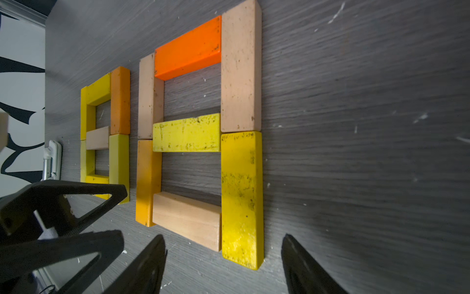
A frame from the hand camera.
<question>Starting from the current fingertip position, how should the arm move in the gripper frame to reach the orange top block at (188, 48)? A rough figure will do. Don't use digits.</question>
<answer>Left thirty-eight millimetres, then up ninety-seven millimetres, then forward one hundred twelve millimetres.</answer>
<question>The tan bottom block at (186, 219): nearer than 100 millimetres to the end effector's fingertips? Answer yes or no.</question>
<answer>Yes.</answer>
